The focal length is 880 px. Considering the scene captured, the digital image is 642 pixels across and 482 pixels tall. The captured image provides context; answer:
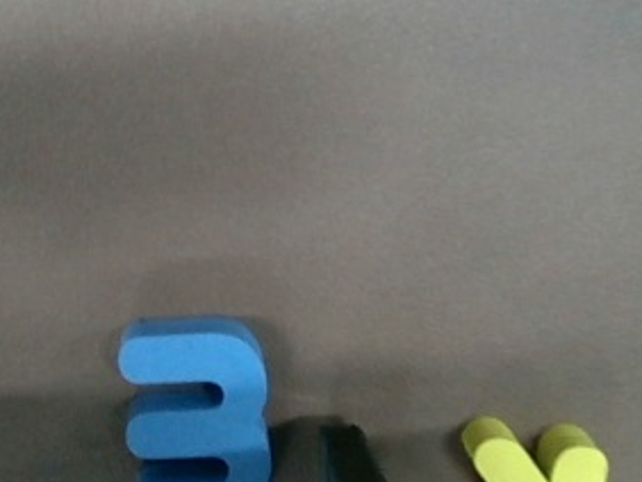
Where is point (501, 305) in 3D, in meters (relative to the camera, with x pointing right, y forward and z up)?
(0.030, 0.159, -0.010)

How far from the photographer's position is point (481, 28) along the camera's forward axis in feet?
0.472

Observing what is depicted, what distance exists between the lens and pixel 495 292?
0.518 ft

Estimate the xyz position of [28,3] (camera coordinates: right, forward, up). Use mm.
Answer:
(-47, 134, 38)

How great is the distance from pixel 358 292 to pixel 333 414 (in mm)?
23

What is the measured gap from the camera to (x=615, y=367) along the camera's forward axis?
0.539 ft

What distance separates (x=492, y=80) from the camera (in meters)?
0.147

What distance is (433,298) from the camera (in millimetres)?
157

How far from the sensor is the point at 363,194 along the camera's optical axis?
0.150 meters

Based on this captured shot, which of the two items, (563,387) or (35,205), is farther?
(563,387)

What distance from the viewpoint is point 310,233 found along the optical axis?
0.151 m

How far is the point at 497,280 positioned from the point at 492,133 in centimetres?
2.5

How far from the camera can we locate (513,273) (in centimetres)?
15.7

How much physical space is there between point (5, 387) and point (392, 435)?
0.226ft

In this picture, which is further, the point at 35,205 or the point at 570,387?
the point at 570,387

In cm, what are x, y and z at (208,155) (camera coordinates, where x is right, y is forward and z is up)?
(-1.9, 14.5, 1.4)

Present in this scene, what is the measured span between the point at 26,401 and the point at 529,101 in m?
0.100

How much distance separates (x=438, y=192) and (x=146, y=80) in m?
0.052

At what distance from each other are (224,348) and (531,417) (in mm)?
56

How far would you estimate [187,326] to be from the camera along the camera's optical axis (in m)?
0.149
